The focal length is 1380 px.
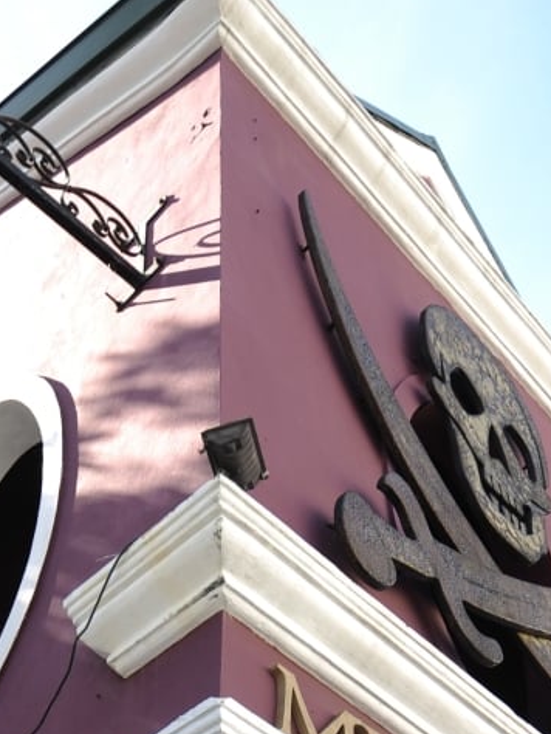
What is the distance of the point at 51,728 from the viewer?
190 inches

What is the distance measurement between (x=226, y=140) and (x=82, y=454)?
5.32 ft

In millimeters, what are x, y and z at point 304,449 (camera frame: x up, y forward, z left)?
(-327, 5450, -113)

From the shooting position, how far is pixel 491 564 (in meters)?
6.51

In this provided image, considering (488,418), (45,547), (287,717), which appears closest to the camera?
(287,717)

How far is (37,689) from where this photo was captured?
504 centimetres

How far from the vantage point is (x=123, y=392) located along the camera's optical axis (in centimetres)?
568

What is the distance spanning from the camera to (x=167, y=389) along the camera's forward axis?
212 inches

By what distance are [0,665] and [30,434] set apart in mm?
1702

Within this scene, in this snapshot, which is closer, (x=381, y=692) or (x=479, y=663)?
(x=381, y=692)

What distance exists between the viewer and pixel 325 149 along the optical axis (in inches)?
286

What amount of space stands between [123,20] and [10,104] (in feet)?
3.43

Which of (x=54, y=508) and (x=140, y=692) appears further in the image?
(x=54, y=508)

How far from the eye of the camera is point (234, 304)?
554cm

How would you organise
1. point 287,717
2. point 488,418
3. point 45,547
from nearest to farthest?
1. point 287,717
2. point 45,547
3. point 488,418

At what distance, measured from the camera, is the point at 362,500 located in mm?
5422

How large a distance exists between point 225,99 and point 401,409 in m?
1.66

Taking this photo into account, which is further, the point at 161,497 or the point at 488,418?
the point at 488,418

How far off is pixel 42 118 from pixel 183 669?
4119 millimetres

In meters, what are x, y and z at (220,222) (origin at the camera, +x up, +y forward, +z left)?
(0.60, 5.83, 0.23)

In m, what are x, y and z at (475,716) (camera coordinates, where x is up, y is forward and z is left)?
(-1.34, 5.24, -0.77)

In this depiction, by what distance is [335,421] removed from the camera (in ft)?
19.1

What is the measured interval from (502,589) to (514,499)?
37.0 inches
